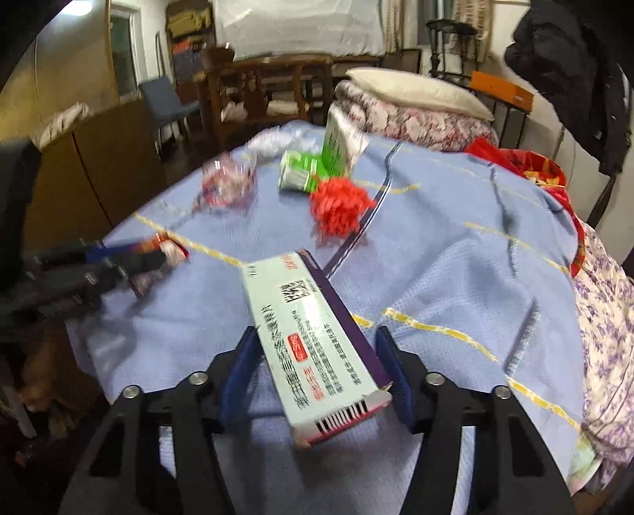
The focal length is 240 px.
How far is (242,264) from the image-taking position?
0.588 feet

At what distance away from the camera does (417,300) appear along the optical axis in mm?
136

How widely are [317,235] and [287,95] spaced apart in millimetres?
3036

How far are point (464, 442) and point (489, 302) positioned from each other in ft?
0.294

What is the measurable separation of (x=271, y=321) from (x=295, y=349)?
0.020m

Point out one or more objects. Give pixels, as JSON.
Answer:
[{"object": "dark cabinet", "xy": [99, 166]}]

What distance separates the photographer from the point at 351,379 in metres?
0.090

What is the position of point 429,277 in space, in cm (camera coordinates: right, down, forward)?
(6.8, 0.5, 14.0)

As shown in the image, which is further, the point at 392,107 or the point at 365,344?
the point at 392,107

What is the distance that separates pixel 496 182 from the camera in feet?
0.910

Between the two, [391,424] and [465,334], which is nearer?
[391,424]

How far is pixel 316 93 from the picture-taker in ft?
6.979

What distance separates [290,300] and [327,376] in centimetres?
4.6

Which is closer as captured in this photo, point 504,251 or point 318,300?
point 318,300

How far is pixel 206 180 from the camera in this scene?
0.735 ft

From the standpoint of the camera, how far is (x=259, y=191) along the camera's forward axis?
0.834ft

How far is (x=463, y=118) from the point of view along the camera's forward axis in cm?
82.2

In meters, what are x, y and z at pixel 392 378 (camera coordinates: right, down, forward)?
(0.031, 0.045, 0.091)
